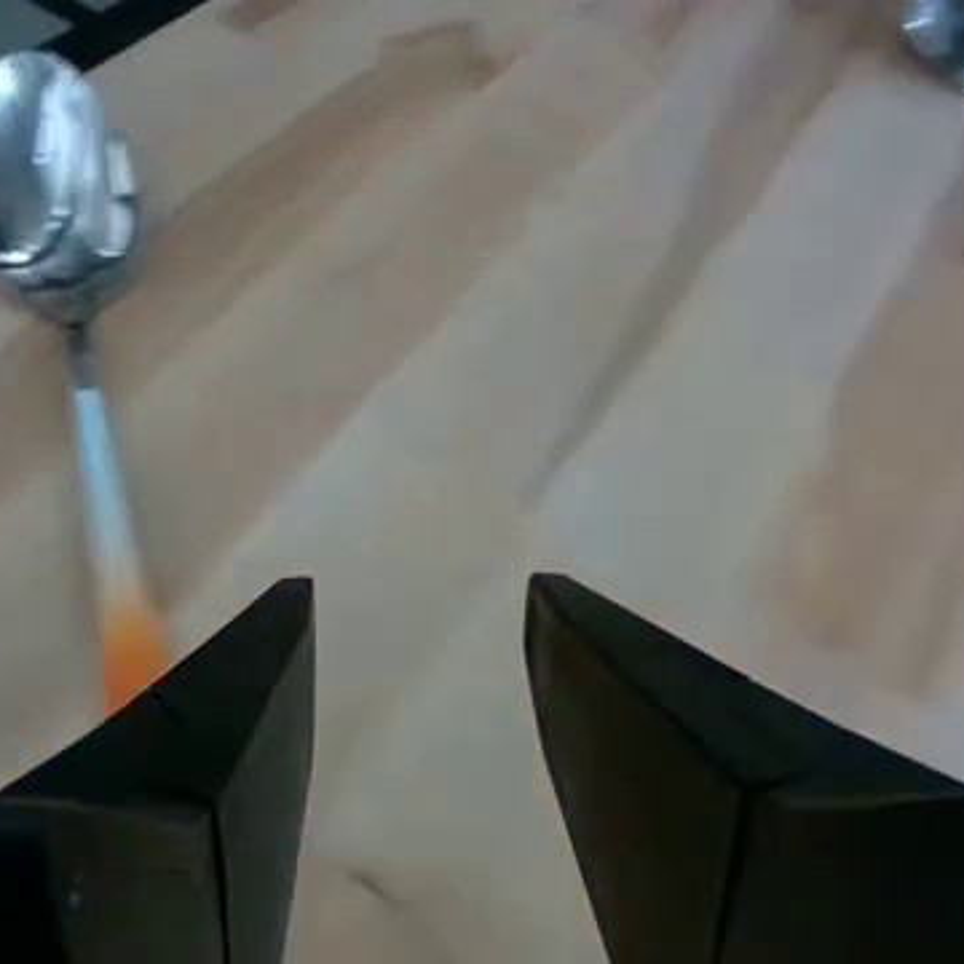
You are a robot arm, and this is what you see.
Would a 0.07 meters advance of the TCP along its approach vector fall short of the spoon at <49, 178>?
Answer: Yep
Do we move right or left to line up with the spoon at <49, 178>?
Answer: Left
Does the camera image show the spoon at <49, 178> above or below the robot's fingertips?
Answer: Above
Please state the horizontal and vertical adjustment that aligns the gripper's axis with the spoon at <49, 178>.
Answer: 0.084 meters to the left, 0.050 meters up
